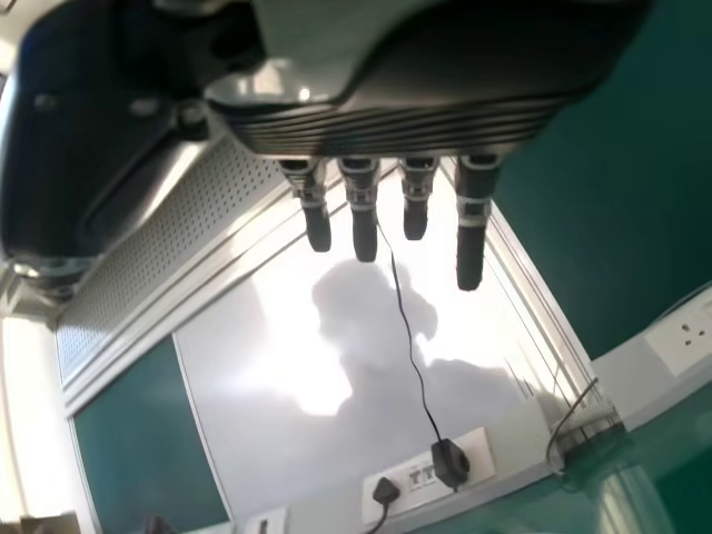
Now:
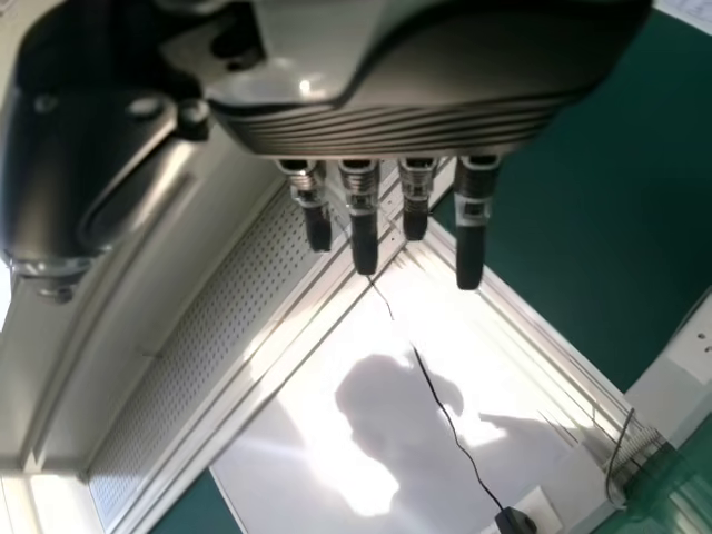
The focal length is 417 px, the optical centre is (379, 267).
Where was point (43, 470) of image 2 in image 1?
[15, 312]
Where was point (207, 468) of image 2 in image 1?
[170, 334]
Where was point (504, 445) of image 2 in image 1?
[461, 379]
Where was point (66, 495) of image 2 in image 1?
[33, 339]
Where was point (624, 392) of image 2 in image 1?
[592, 359]
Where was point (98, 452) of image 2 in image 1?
[71, 302]
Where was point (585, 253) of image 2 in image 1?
[594, 211]
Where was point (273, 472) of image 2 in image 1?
[232, 350]
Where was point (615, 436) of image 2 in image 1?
[571, 400]
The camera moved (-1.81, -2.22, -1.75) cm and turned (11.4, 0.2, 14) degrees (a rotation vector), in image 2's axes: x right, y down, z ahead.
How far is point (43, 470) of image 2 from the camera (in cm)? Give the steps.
Match in image 1: (15, 312)
Lens distortion: too large to triangulate
Depth by eye: about 97.7 cm
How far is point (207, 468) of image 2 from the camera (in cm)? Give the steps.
Match in image 1: (170, 334)
Lens distortion: too large to triangulate
Depth by eye: about 88.6 cm
